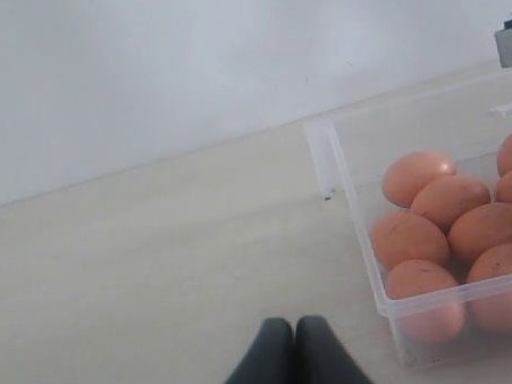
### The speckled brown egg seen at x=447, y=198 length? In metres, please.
0.044 metres

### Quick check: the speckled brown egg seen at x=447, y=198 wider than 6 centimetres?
No

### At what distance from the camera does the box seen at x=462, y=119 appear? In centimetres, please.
46.3 centimetres

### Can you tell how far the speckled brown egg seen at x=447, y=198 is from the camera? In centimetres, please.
37.0 centimetres

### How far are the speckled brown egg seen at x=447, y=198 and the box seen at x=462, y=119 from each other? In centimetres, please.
12.1 centimetres

